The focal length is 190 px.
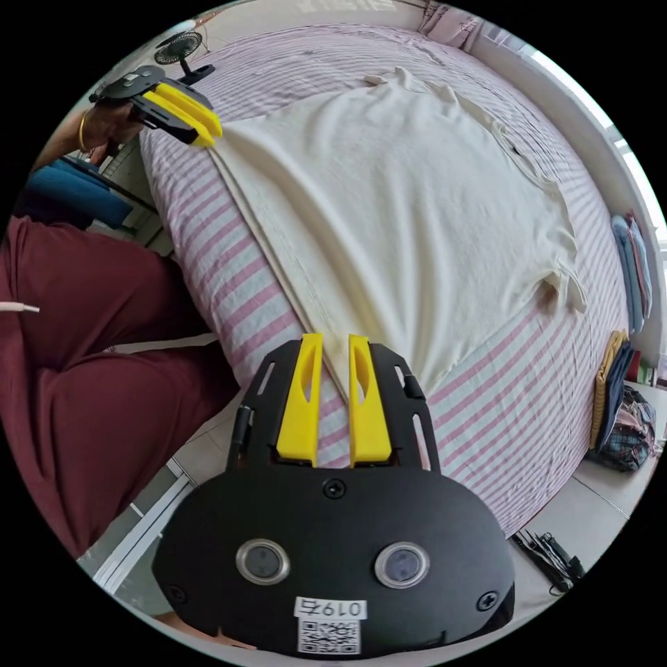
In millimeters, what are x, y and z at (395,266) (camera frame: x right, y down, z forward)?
(64, -75, 193)

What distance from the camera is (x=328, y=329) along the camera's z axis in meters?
0.193

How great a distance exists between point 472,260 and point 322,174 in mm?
209

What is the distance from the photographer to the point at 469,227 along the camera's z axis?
19.0 centimetres

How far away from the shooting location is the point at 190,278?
212mm

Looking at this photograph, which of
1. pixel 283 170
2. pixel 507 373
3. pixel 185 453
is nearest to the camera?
pixel 283 170

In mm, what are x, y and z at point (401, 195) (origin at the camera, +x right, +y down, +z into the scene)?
(79, -168, 188)

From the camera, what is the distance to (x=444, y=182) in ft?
0.606

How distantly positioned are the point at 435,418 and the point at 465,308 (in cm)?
13.9

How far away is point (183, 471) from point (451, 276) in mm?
1587

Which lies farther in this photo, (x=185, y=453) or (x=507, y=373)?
(x=185, y=453)

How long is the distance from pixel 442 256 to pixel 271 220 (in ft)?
0.649

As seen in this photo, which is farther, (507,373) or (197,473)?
(197,473)

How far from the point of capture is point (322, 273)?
0.630ft

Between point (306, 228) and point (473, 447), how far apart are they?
0.365 m

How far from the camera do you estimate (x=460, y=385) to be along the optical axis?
0.692ft

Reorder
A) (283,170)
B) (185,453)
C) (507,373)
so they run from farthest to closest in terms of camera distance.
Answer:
1. (185,453)
2. (507,373)
3. (283,170)

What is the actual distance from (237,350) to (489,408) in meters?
0.339

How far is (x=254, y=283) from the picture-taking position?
191 millimetres

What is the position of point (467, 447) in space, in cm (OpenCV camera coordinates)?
(19.0, 15.8, 21.4)

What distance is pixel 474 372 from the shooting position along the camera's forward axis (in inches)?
8.27

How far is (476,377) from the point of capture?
211 millimetres
